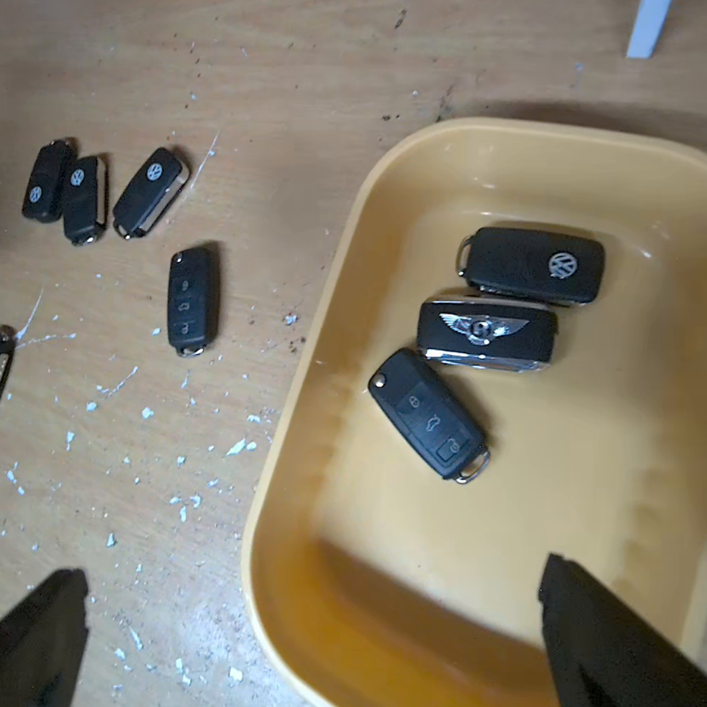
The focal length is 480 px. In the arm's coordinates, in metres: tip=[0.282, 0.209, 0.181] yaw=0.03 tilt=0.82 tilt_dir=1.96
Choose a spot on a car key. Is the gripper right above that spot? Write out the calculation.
Car key: at (411, 394)
Going straight down, the gripper lands at: (423, 518)
Error right in the picture ≈ 0.001 m
Error up in the picture ≈ 0.057 m
Picture right, in the arm's axes = (cos(yaw), sin(yaw)) = (cos(0.03), sin(0.03)) = (1.000, 0.030)
Picture up, in the arm's axes = (-sin(yaw), cos(yaw)) = (-0.030, 1.000)
Move = error right × picture right + error up × picture up = 0.001 × (1.000, 0.030) + 0.057 × (-0.030, 1.000) = (-0.001, 0.057) m
New position = tip + move = (0.282, 0.209) + (-0.001, 0.057) = (0.281, 0.266) m
Length of the move = √((-0.001)² + 0.057²) = 0.057 m
Lined up (within 0.02 m)? 0.057 ≥ 0.02, so no
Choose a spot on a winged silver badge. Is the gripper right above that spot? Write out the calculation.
Winged silver badge: at (483, 328)
Going straight down, the gripper lands at: (423, 518)
Error right in the picture ≈ 0.039 m
Error up in the picture ≈ 0.087 m
Picture right, in the arm's axes = (cos(yaw), sin(yaw)) = (cos(0.03), sin(0.03)) = (1.000, 0.030)
Picture up, in the arm's axes = (-sin(yaw), cos(yaw)) = (-0.030, 1.000)
Move = error right × picture right + error up × picture up = 0.039 × (1.000, 0.030) + 0.087 × (-0.030, 1.000) = (0.036, 0.088) m
New position = tip + move = (0.282, 0.209) + (0.036, 0.088) = (0.318, 0.297) m
Length of the move = √(0.036² + 0.088²) = 0.095 m
Lined up (within 0.02 m)? 0.095 ≥ 0.02, so no
